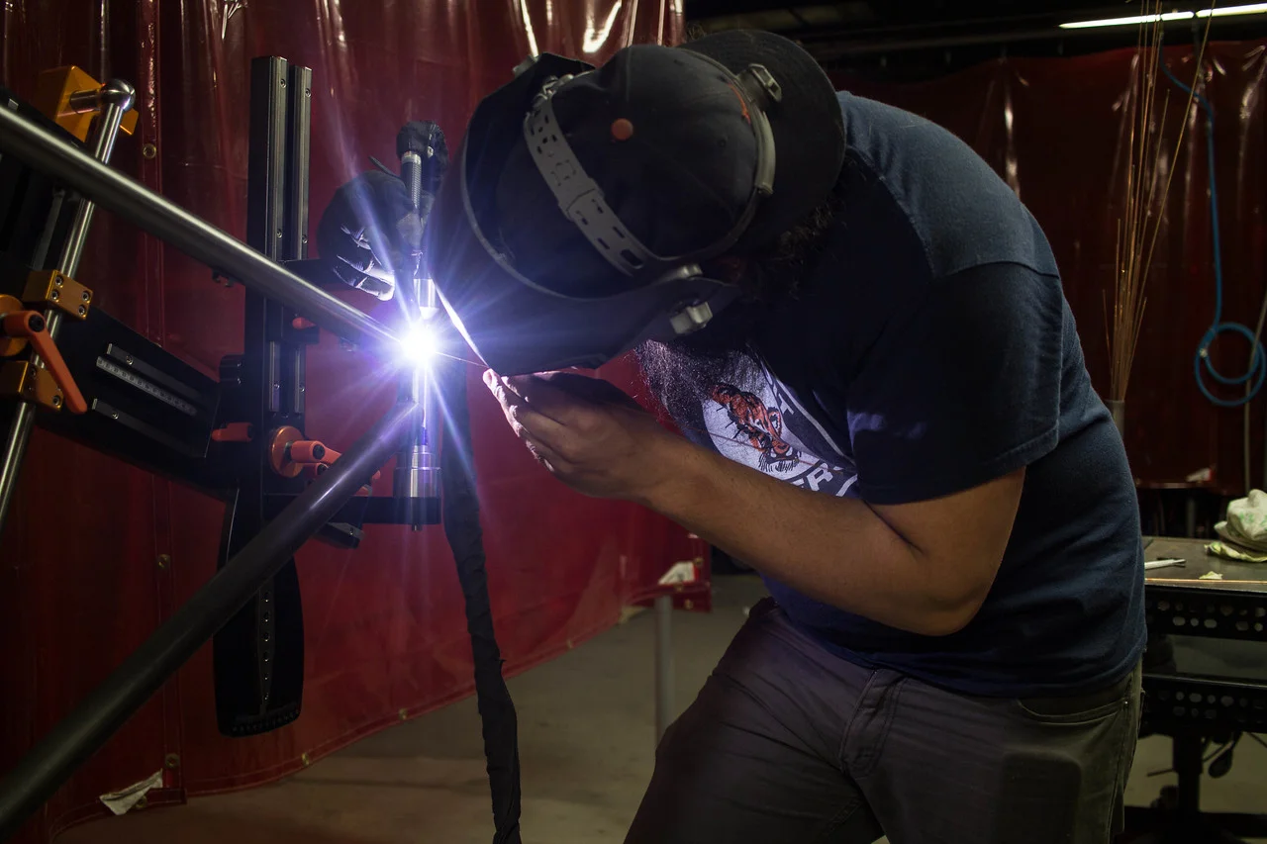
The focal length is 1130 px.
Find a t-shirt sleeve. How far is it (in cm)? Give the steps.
Pixel: (959, 385)
Edge pixels: (865, 500), (1048, 276)
Span in the image = √((1048 - 865)² + (500 - 276)²) = 289 px
Actual span ≈ 20.1 cm
Distance = focal length × actual span / span in the image = 1130 × 20.1 / 289 = 78.6 cm
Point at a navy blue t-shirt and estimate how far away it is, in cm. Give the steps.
Pixel: (950, 414)
Edge pixels: (844, 94), (1052, 692)
Span in the image = √((1052 - 844)² + (692 - 94)²) = 633 px
Actual span ≈ 46.6 cm
Distance = focal length × actual span / span in the image = 1130 × 46.6 / 633 = 83.2 cm
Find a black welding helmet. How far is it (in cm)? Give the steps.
Pixel: (624, 195)
Edge pixels: (444, 302), (825, 77)
Span in the image = √((825 - 444)² + (302 - 77)²) = 442 px
Actual span ≈ 30.3 cm
Distance = focal length × actual span / span in the image = 1130 × 30.3 / 442 = 77.5 cm
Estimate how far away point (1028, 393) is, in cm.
79.3
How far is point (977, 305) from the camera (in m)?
0.772
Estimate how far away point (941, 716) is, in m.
0.974
